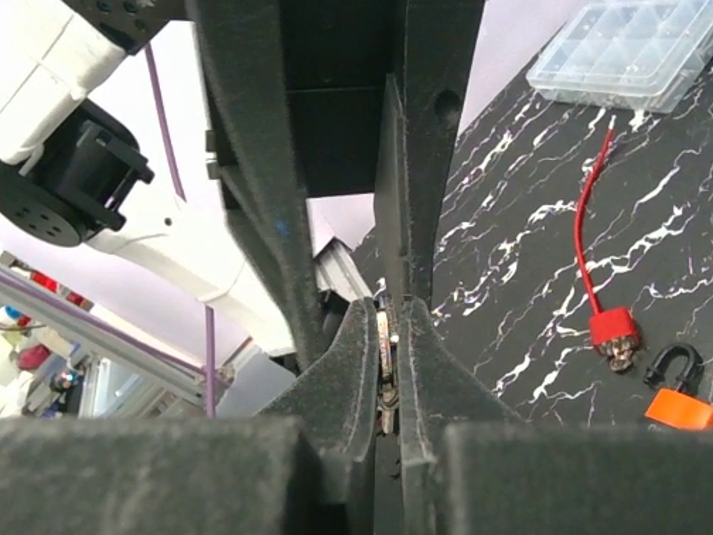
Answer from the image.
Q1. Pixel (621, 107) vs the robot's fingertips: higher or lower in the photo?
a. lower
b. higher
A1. b. higher

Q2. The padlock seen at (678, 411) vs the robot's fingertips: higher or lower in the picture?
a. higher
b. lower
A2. b. lower

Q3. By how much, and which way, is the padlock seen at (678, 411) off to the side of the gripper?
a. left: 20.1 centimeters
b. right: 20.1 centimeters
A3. b. right: 20.1 centimeters

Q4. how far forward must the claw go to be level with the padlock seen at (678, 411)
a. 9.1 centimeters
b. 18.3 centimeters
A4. a. 9.1 centimeters

